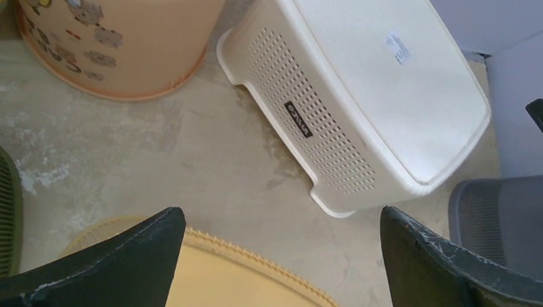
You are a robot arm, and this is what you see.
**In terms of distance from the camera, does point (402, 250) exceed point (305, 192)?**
No

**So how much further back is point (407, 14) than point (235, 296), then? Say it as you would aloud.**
Eleven inches

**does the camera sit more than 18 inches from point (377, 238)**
Yes

